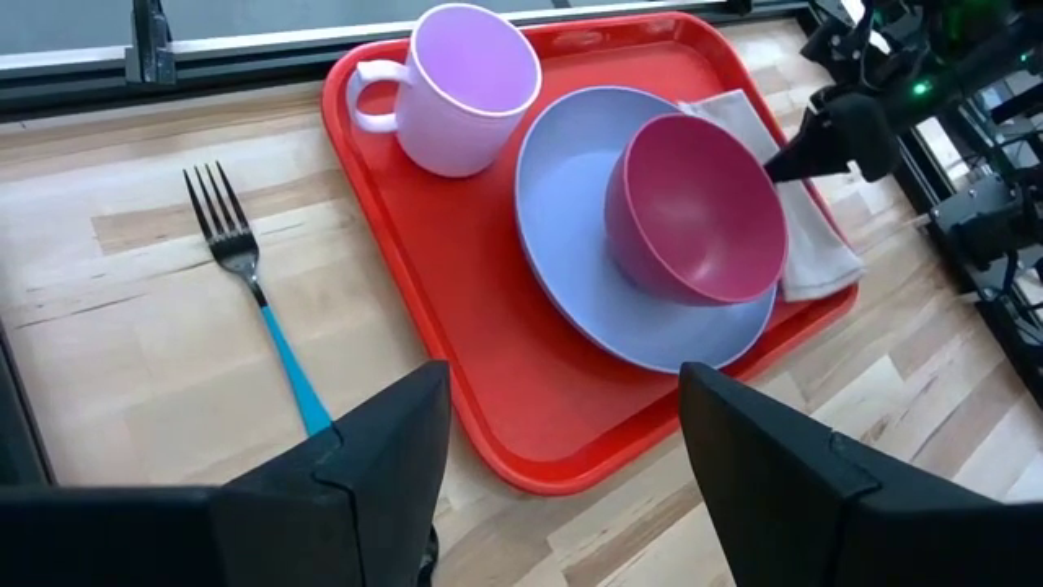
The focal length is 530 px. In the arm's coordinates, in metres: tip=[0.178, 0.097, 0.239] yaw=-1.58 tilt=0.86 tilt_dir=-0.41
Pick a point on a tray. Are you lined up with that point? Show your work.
Tray: at (566, 410)
Where the gripper would land if lowered vertically: (374, 487)
Offset right in the image ≈ 0.129 m
Offset up in the image ≈ 0.056 m
Image right, in the arm's axes = (cos(yaw), sin(yaw)) = (cos(-1.58), sin(-1.58)) = (-0.009, -1.000)
Image up, in the arm's axes = (-sin(yaw), cos(yaw)) = (1.000, -0.009)
Move = offset right × image right + offset up × image up = 0.129 × (-0.009, -1.000) + 0.056 × (1.000, -0.009) = (0.055, -0.130) m
Target = tip + move = (0.178, 0.097) + (0.055, -0.130) = (0.233, -0.033) m
Length of the move = √(0.055² + (-0.130)²) = 0.141 m
Lined up (within 0.02 m)? 0.141 ≥ 0.02, so no
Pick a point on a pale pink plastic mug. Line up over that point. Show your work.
Pale pink plastic mug: at (468, 75)
Where the gripper would land if lowered vertically: (374, 487)
Offset right in the image ≈ 0.024 m
Offset up in the image ≈ 0.276 m
Image right, in the arm's axes = (cos(yaw), sin(yaw)) = (cos(-1.58), sin(-1.58)) = (-0.009, -1.000)
Image up, in the arm's axes = (-sin(yaw), cos(yaw)) = (1.000, -0.009)
Move = offset right × image right + offset up × image up = 0.024 × (-0.009, -1.000) + 0.276 × (1.000, -0.009) = (0.276, -0.026) m
Target = tip + move = (0.178, 0.097) + (0.276, -0.026) = (0.454, 0.071) m
Length of the move = √(0.276² + (-0.026)²) = 0.277 m
Lined up to begin with (within 0.02 m)? 0.277 ≥ 0.02, so no
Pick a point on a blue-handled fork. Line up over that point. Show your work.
Blue-handled fork: at (230, 237)
Where the gripper would land if lowered vertically: (374, 487)
Offset right in the image ≈ -0.106 m
Offset up in the image ≈ 0.142 m
Image right, in the arm's axes = (cos(yaw), sin(yaw)) = (cos(-1.58), sin(-1.58)) = (-0.009, -1.000)
Image up, in the arm's axes = (-sin(yaw), cos(yaw)) = (1.000, -0.009)
Move = offset right × image right + offset up × image up = -0.106 × (-0.009, -1.000) + 0.142 × (1.000, -0.009) = (0.143, 0.105) m
Target = tip + move = (0.178, 0.097) + (0.143, 0.105) = (0.321, 0.202) m
Length of the move = √(0.143² + 0.105²) = 0.177 m
Lined up to begin with (within 0.02 m)? 0.177 ≥ 0.02, so no
